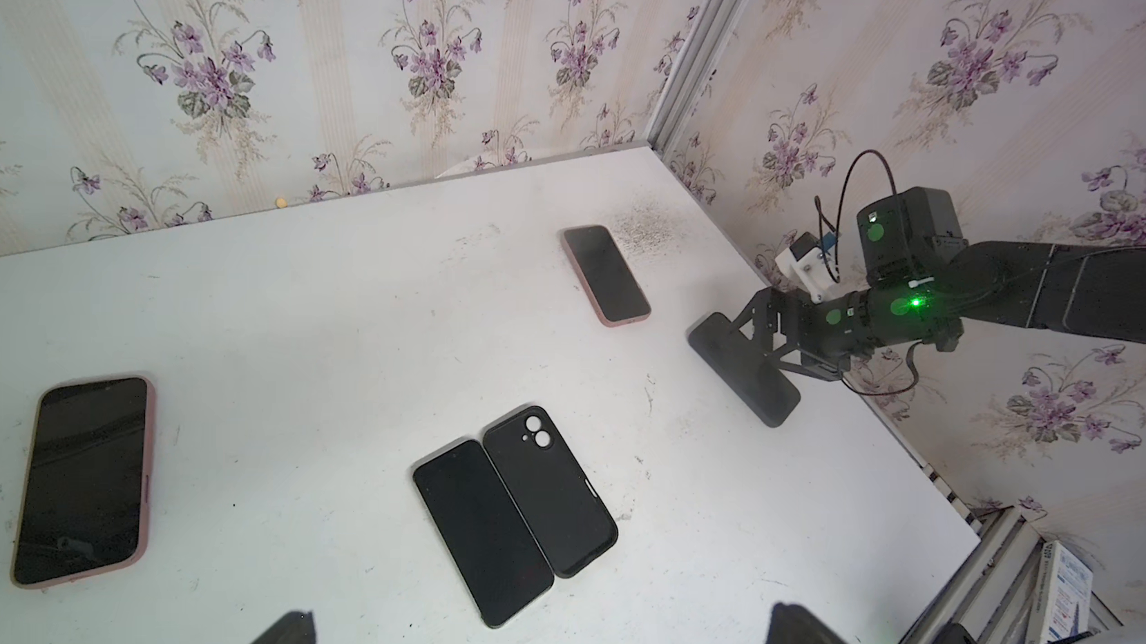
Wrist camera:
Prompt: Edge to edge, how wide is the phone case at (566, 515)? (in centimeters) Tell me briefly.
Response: Best guess: 7.3cm.

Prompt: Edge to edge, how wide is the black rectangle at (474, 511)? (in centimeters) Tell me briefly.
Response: Best guess: 6.8cm.

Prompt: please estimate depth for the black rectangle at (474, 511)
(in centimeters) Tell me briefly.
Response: Approximately 42.3cm.

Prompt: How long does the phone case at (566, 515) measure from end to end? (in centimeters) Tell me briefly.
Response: close to 15.1cm

